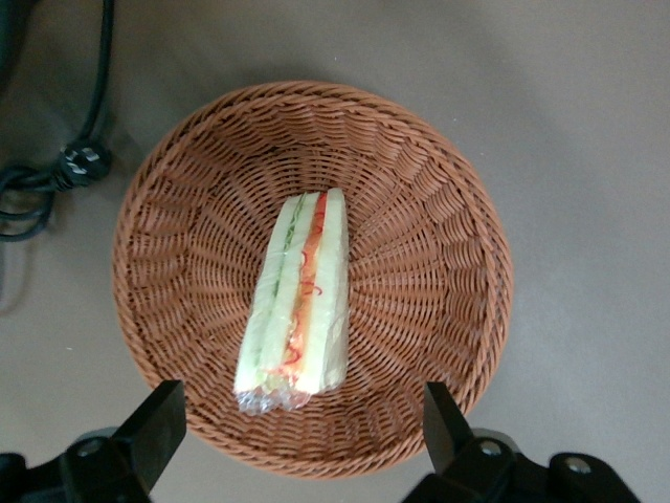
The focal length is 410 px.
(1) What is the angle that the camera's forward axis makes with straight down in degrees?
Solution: 13 deg
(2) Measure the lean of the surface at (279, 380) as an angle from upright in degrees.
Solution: 82 deg
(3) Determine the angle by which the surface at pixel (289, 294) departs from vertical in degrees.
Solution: 43 deg
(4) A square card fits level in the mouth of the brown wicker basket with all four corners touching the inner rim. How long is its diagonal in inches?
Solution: 10.7 in
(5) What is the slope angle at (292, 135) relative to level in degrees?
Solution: 62 deg
